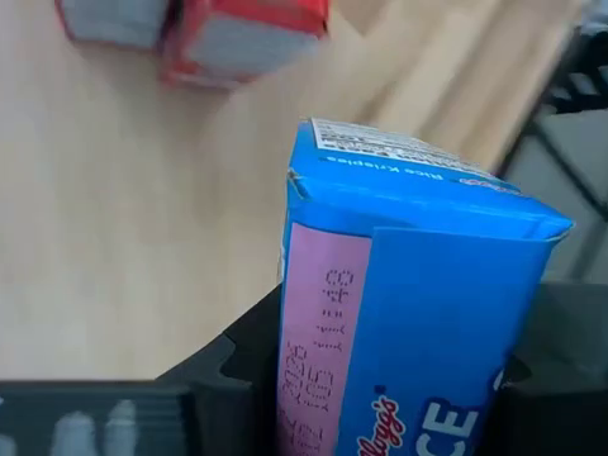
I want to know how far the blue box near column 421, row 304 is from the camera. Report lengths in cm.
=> about 5.6 centimeters
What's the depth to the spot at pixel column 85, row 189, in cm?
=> about 22.2 centimeters
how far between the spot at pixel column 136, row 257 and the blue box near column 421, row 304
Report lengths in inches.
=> about 8.4 inches
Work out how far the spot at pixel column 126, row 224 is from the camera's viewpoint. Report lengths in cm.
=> about 23.2 centimeters
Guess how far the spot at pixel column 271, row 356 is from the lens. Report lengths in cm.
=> about 6.7 centimeters
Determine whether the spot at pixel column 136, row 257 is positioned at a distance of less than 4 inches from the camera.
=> no
